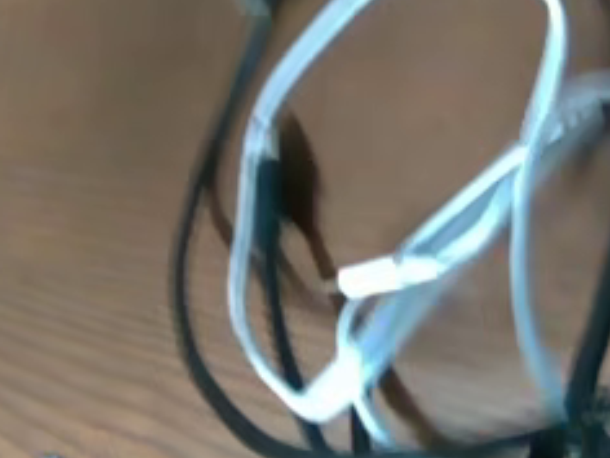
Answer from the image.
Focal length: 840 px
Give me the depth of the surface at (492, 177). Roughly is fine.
20 centimetres
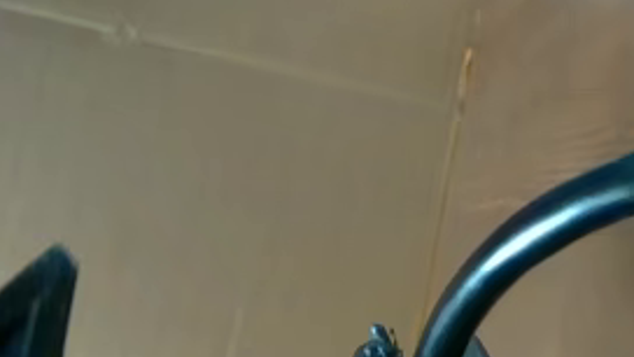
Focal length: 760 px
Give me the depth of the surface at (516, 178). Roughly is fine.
71 centimetres
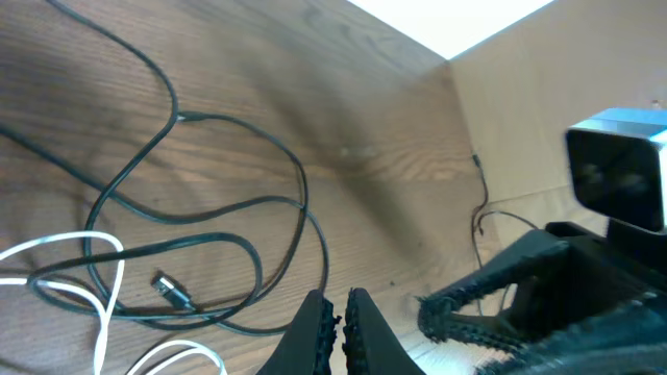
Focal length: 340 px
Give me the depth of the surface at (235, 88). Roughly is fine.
38 centimetres
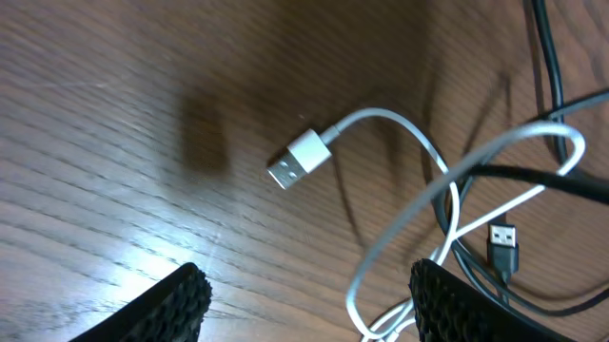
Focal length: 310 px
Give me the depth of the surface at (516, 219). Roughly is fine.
18 centimetres
